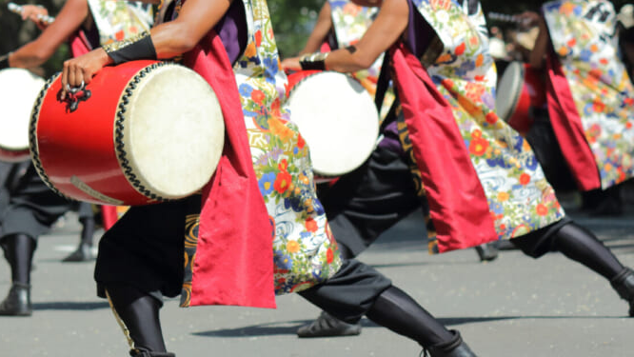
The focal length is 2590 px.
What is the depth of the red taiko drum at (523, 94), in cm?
1428.9
